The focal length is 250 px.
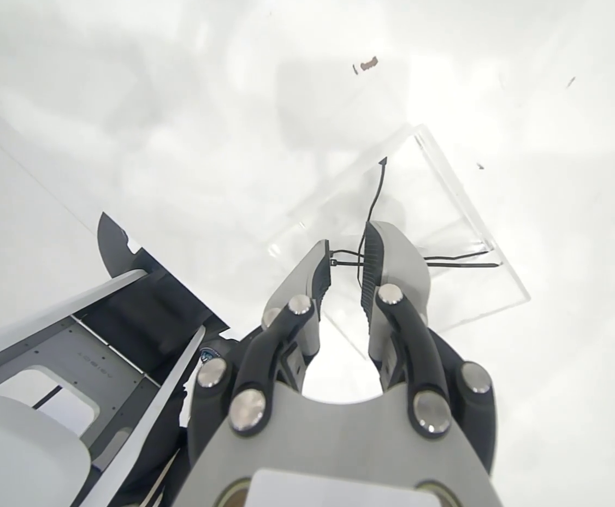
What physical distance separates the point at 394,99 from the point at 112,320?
0.683 m

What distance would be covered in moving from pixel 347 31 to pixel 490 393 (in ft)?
0.495

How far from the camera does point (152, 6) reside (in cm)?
12.8

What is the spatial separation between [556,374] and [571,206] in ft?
0.429

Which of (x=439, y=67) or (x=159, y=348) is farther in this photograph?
(x=159, y=348)

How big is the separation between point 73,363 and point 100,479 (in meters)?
0.258

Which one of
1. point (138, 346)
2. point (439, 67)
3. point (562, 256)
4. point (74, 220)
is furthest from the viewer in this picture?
point (74, 220)

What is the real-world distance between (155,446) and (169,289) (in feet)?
1.657

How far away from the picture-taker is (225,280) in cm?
20.9

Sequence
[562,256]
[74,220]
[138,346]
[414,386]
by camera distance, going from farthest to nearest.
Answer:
[74,220]
[138,346]
[562,256]
[414,386]

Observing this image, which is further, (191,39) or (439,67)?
(191,39)

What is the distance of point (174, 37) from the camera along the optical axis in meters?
0.132

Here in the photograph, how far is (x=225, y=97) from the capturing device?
138mm

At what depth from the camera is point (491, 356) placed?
16.8cm

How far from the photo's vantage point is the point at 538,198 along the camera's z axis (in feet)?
0.362

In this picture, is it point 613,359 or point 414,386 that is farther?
point 613,359

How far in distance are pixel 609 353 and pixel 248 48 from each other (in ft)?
0.941

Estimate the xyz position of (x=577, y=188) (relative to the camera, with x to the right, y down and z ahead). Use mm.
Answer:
(137, -33, 103)

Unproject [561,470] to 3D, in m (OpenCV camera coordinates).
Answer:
(0.234, 0.200, 0.203)

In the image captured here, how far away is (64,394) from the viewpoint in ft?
1.570

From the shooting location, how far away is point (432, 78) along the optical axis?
0.102m

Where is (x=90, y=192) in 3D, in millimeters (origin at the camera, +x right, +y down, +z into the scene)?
(-155, -46, 202)

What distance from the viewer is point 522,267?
130 millimetres
